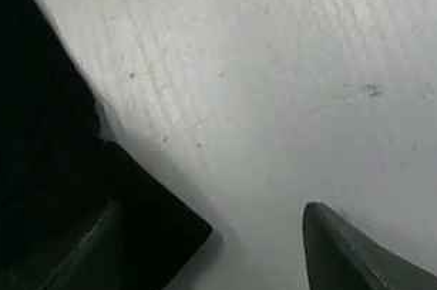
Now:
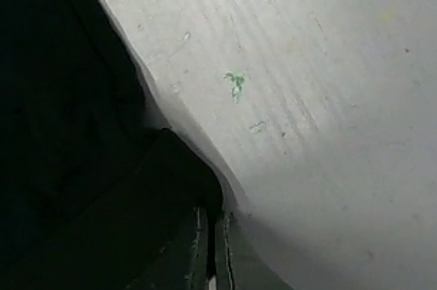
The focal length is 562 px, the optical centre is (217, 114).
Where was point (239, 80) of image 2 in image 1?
out of view
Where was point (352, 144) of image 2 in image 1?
out of view
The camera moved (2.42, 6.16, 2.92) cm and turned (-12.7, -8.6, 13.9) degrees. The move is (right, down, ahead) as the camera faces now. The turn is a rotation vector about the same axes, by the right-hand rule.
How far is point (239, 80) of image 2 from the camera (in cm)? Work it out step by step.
In image 1: out of view, so can't triangulate
Depth ≈ 14.6 cm
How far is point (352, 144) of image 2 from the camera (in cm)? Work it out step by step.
In image 1: out of view, so can't triangulate
Depth ≈ 13.7 cm
